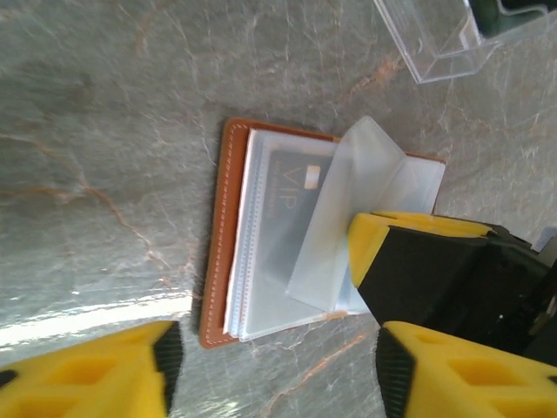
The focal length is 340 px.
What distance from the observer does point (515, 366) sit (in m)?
0.066

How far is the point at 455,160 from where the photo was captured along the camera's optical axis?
0.240m

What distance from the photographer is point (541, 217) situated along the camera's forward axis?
35.4cm

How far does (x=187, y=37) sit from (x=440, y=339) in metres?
0.126

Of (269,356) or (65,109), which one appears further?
(269,356)

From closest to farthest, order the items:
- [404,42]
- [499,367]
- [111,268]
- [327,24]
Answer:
[499,367]
[111,268]
[327,24]
[404,42]

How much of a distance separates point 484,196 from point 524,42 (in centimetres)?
11.6

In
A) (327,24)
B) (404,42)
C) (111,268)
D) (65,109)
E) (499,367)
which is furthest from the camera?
(404,42)

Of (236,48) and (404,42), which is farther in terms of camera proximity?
(404,42)

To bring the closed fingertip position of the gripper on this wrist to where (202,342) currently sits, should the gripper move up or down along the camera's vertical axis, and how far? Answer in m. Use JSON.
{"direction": "down", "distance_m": 0.027}

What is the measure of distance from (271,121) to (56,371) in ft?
0.393

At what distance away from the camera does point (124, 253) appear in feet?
0.436

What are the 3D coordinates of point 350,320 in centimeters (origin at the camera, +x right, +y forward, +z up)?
(4.9, 22.1, -7.1)

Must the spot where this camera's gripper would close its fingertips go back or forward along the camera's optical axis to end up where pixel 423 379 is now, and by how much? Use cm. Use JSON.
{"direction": "back", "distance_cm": 2.7}

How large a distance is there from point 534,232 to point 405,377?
14.58 inches

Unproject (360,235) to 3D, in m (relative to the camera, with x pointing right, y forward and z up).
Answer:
(0.043, 0.171, -0.013)

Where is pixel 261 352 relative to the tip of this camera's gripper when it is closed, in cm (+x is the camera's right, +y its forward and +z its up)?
(-0.8, 9.3, -4.3)

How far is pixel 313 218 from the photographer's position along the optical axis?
0.549ft

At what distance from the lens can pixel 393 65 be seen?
18.5 centimetres

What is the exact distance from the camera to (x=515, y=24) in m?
0.161

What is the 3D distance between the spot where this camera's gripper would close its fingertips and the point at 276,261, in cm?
6.9

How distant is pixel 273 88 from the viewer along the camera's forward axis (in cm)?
14.9

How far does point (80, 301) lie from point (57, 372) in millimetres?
70

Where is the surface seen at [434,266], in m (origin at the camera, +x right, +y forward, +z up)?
(0.065, 0.138, -0.023)

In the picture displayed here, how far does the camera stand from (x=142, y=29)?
11.7cm

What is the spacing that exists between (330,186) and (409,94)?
8.1cm
